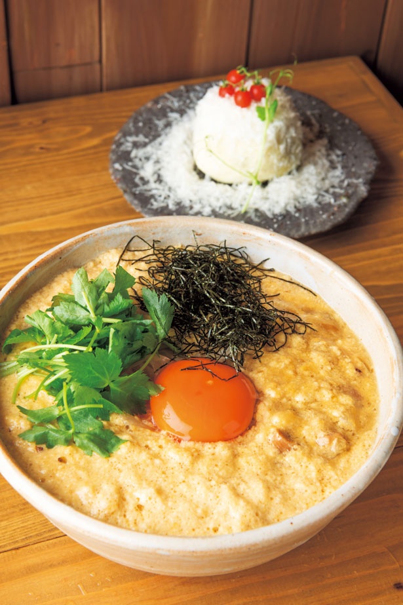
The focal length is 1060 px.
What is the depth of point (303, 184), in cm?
64.9
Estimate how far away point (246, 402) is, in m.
0.490
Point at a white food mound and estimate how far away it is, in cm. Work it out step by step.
Pixel: (245, 139)
Opposite edges: (194, 135), (301, 144)
Apparent span = sqrt((301 - 194)^2 + (144 - 135)^2) = 107 px
True span: about 6.6 cm
Distance = focal length * true span / apparent span = 1060 * 6.6 / 107 = 65.4 cm
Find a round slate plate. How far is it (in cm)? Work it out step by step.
Pixel: (279, 223)
Opposite edges: (112, 147), (371, 176)
Apparent span = sqrt((371 - 112)^2 + (176 - 147)^2) = 261 px
True span: about 16.3 cm
Distance = focal length * true span / apparent span = 1060 * 16.3 / 261 = 66.2 cm
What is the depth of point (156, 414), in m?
0.492
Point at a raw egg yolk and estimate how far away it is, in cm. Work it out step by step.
Pixel: (202, 400)
Opposite edges: (153, 396), (253, 406)
Apparent span = sqrt((253 - 153)^2 + (406 - 396)^2) = 100 px
True span: about 4.7 cm
Distance = focal length * true span / apparent span = 1060 * 4.7 / 100 = 49.8 cm
